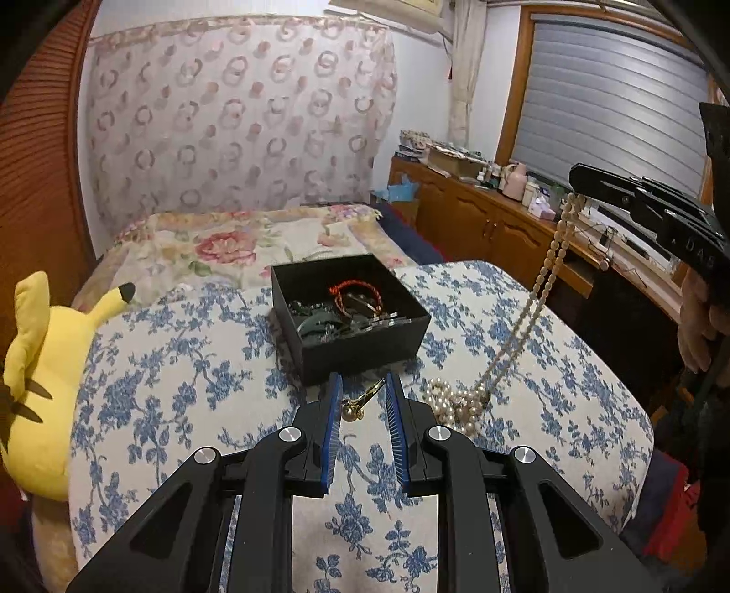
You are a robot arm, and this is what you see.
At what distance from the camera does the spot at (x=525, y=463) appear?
roughly 2.4 inches

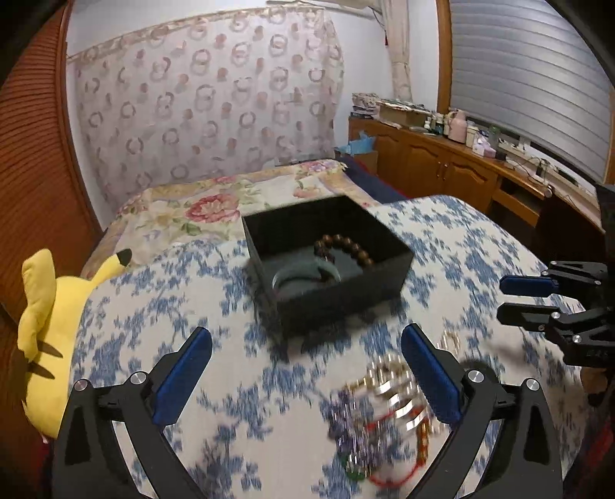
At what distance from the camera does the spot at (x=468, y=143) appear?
roughly 46.4 inches

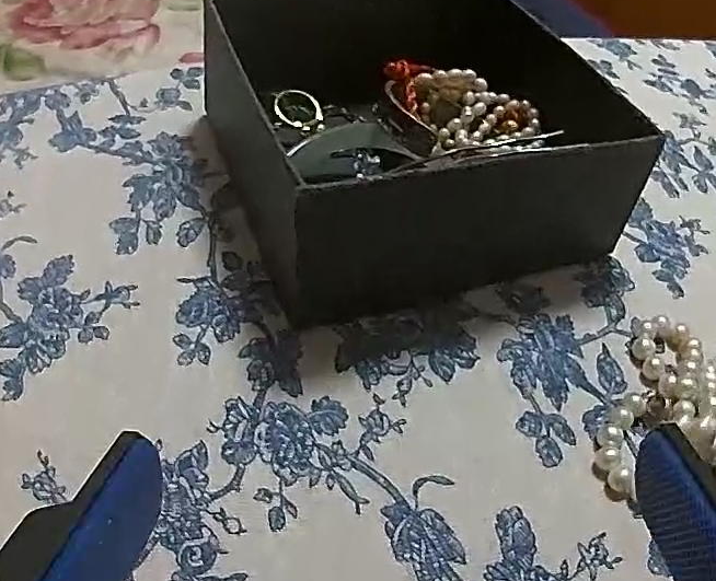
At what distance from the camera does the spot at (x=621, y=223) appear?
roughly 9.1 inches

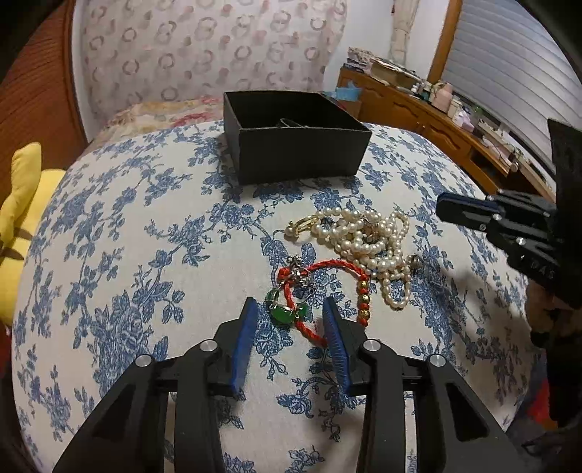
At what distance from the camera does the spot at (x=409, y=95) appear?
roughly 46.5 inches

